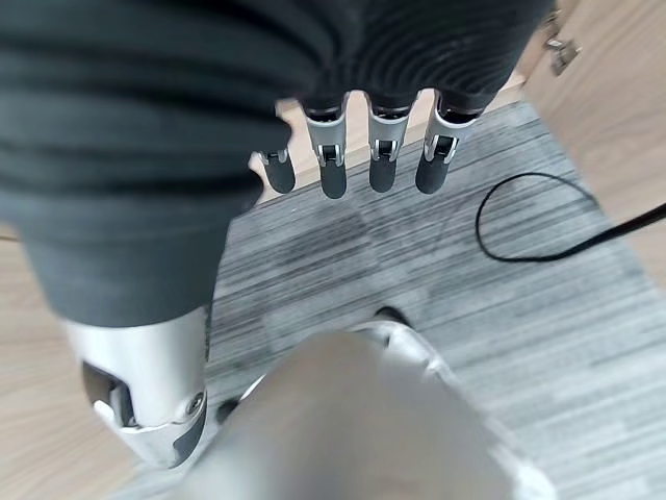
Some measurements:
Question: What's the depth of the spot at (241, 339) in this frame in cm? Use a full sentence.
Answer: The depth at the spot at (241, 339) is 67.7 centimeters.

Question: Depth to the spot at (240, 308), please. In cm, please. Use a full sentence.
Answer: From the lens, the spot at (240, 308) is about 68.1 centimeters away.

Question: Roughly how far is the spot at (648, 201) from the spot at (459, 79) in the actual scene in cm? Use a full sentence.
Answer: In the real scene, the spot at (648, 201) and the spot at (459, 79) are separated by 59.9 centimeters, point to point.

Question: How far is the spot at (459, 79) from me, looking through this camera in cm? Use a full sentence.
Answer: The spot at (459, 79) appears at a camera distance of 8.3 centimeters.

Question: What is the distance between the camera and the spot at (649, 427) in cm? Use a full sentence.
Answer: Measured from the camera, the spot at (649, 427) is 55.4 centimeters away.

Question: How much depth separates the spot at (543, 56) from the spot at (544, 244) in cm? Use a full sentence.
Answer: The depth gap between the spot at (543, 56) and the farther spot at (544, 244) is 9.6 centimeters.

